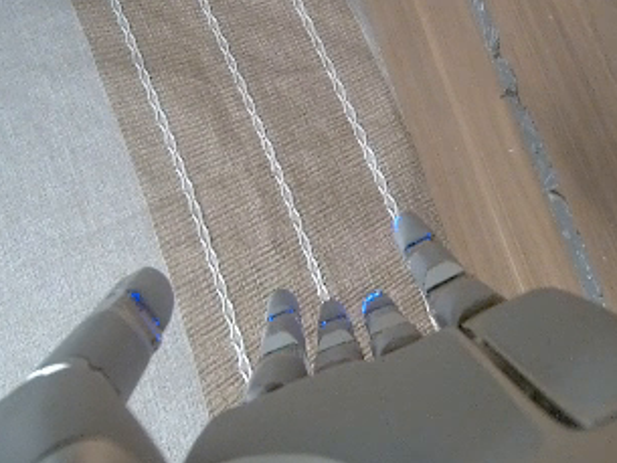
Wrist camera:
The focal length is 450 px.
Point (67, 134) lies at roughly twenty-two inches from the camera.
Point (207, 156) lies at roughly twenty-one inches from the camera.
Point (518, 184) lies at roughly eleven inches from the camera.
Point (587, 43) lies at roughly seven inches from the camera.
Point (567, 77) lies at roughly eight inches from the camera.
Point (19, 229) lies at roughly twenty-two inches from the camera.
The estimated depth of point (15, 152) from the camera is twenty-three inches.
